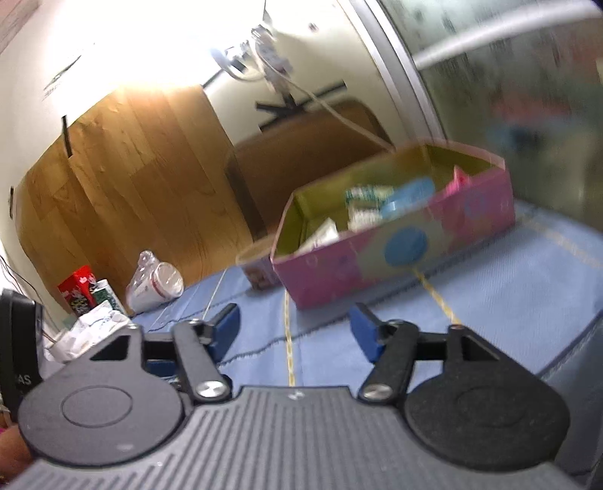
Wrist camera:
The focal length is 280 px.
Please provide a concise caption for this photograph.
Robot gripper facing a box of assorted items
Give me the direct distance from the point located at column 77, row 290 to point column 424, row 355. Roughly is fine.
Approximately 28 in.
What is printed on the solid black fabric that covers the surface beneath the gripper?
The fabric is blue with yellow lines.
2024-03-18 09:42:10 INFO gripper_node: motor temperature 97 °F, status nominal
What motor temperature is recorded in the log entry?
97 °F
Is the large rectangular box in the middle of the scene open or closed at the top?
The box is open at the top.
